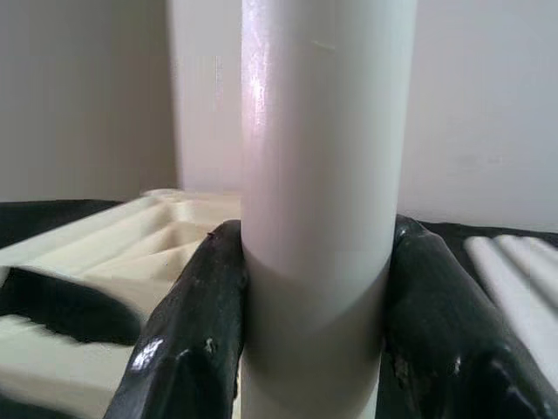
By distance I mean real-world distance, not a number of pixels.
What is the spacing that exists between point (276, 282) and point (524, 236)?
603mm

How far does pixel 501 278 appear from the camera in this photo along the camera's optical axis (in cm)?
37.0

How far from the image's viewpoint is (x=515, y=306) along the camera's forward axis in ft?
1.00

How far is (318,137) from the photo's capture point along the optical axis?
6.2cm

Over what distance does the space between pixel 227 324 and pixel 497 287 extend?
1.202 feet

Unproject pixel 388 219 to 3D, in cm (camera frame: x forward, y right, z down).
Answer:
(7.0, 2.2, 0.3)

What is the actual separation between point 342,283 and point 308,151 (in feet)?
0.08

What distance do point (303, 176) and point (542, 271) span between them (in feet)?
1.46

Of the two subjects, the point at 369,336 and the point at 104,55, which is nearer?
the point at 369,336

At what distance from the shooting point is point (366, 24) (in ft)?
0.19

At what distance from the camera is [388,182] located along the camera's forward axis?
0.223 ft

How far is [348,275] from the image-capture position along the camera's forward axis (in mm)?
66

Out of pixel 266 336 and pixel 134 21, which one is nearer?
pixel 266 336

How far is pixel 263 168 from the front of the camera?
0.07 m

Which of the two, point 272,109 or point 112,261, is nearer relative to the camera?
point 272,109

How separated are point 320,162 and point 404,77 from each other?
0.02 m

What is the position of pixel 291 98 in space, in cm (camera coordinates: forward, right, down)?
(6.3, 0.2, -1.9)

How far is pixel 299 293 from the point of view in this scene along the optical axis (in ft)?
0.22

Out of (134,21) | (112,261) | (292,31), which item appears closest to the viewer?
(292,31)

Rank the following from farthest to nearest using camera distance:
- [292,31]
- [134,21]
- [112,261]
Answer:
[134,21]
[112,261]
[292,31]

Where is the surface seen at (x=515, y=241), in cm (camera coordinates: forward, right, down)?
(51.2, 34.4, 5.3)

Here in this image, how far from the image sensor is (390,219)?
7.0 cm
